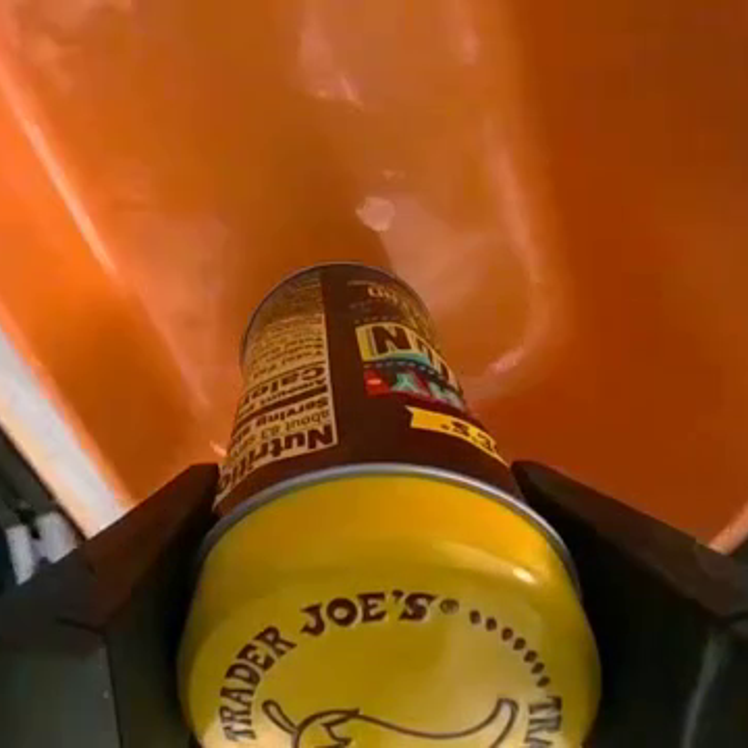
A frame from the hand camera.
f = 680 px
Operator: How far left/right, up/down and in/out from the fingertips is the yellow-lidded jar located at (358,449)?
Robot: 0.2 inches to the left, then 0.8 inches up, then 1.0 inches back
